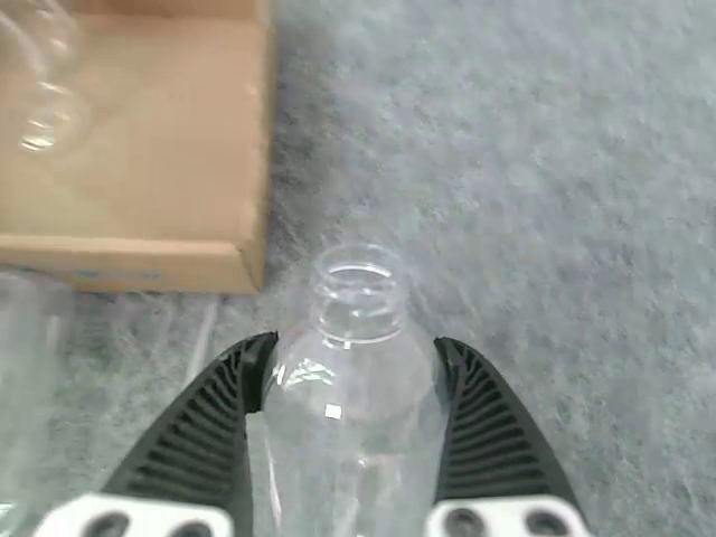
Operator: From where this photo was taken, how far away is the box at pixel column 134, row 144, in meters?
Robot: 0.253 m.
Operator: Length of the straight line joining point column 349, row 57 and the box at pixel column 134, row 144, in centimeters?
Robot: 12.5 cm.
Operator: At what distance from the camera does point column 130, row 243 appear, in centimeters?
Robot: 17.4 cm.
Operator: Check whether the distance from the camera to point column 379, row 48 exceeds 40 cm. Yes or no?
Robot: No.
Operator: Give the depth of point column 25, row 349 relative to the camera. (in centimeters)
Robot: 21.3 cm.
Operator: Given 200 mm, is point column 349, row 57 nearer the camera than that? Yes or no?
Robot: No.
